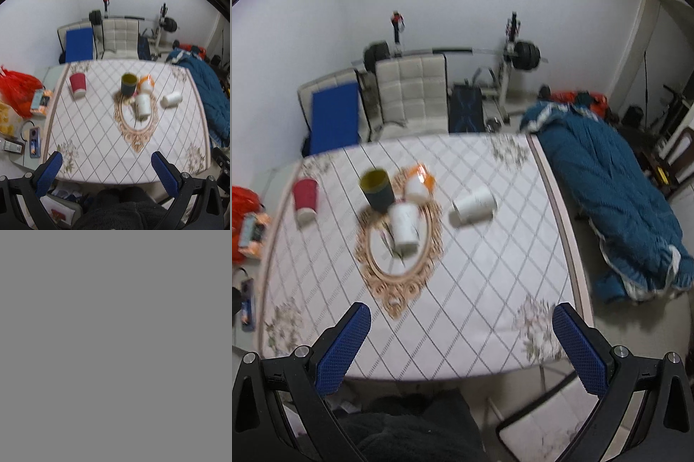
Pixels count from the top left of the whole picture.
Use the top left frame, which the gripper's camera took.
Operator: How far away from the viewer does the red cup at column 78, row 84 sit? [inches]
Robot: Somewhere near 19.6in.
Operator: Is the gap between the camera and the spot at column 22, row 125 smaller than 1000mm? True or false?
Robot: True.
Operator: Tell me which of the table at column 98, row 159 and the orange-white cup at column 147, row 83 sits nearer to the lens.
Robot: Should be the table.
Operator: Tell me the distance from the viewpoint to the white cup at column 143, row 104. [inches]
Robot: Maybe 18.1in.
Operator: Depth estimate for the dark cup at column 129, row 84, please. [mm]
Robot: About 443mm.
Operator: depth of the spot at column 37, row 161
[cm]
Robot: Close to 40.6cm.
